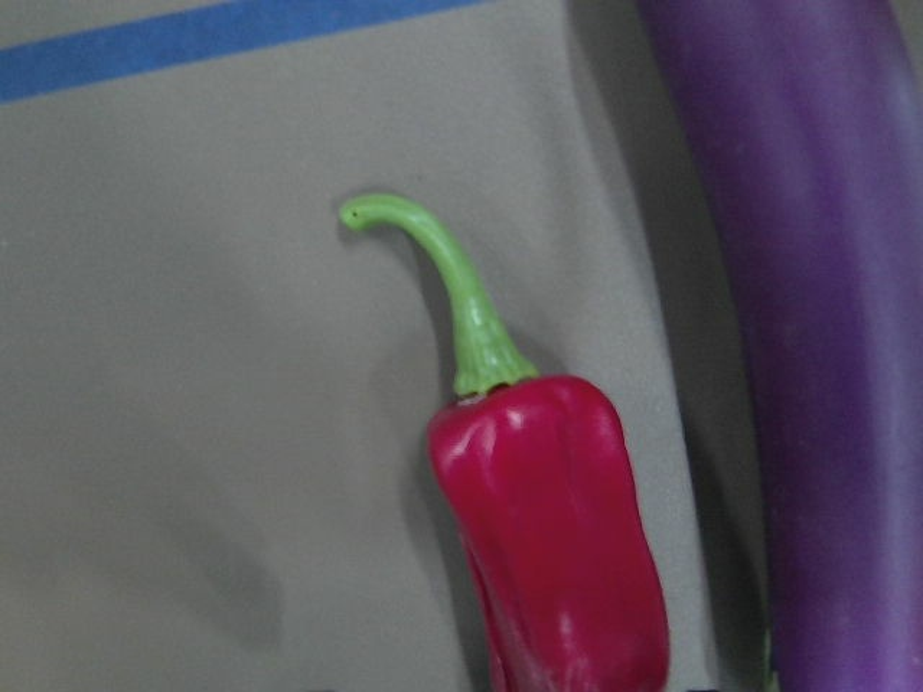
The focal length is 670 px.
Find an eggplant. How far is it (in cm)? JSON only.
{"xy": [822, 290], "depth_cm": 12.5}
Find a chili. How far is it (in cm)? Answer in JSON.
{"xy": [555, 548], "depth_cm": 13.8}
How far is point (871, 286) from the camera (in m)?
0.12
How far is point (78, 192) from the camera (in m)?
0.14
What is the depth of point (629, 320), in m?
0.16
